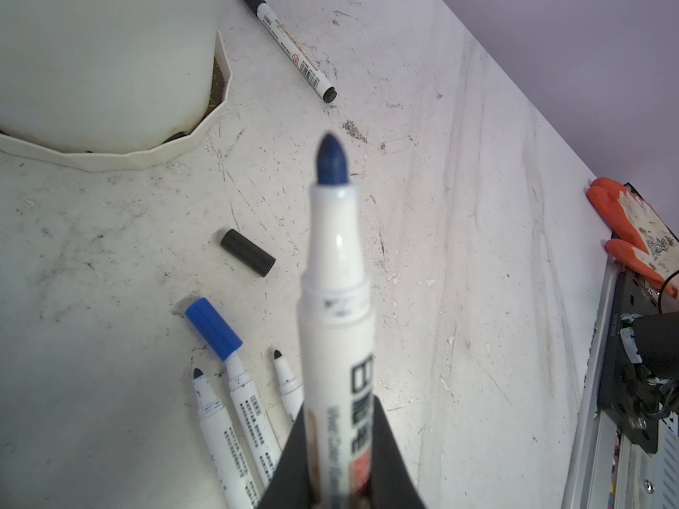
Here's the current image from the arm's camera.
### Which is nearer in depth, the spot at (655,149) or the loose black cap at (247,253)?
The loose black cap at (247,253).

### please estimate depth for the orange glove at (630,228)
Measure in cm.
Approximately 39.1 cm.

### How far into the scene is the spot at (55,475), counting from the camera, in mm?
Approximately 127 mm.

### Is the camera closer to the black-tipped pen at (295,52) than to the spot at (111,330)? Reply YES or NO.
NO.

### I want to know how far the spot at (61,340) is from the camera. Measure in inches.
Approximately 5.6 in.

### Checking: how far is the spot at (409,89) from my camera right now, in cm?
Approximately 32.9 cm.

